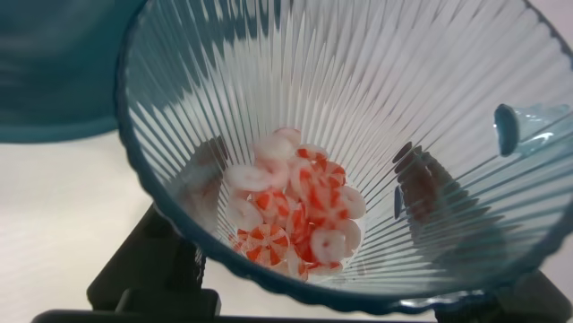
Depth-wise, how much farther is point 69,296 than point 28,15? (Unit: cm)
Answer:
About 2.7 cm
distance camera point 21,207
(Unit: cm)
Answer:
About 14.3 cm
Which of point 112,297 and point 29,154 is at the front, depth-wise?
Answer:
Point 112,297
